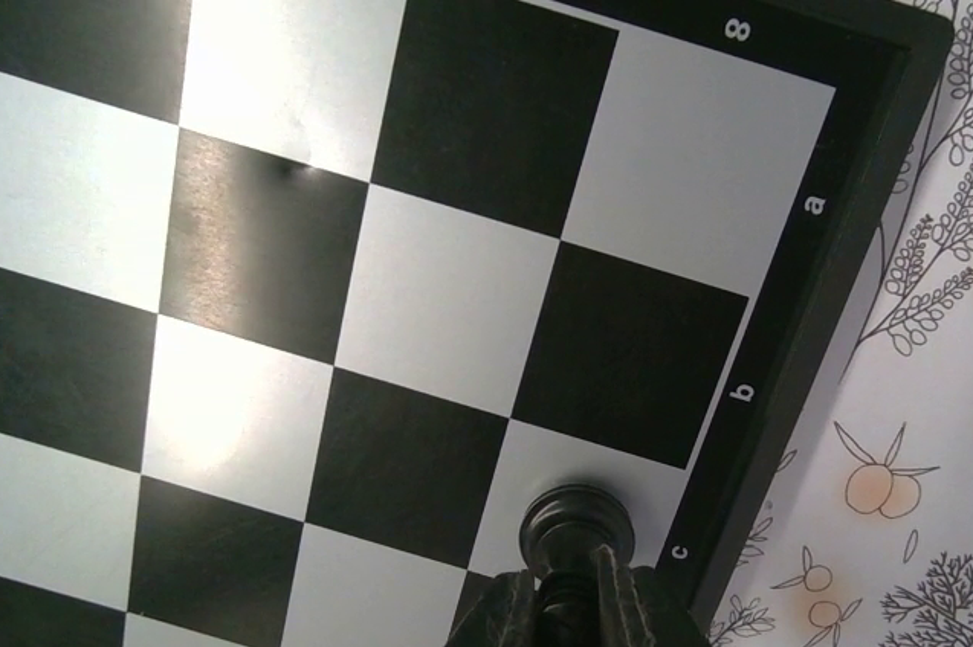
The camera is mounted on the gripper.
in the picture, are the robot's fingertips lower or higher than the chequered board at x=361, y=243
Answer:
Lower.
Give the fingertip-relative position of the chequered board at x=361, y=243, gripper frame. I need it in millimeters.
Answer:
36 mm to the left, 45 mm up, 33 mm forward.
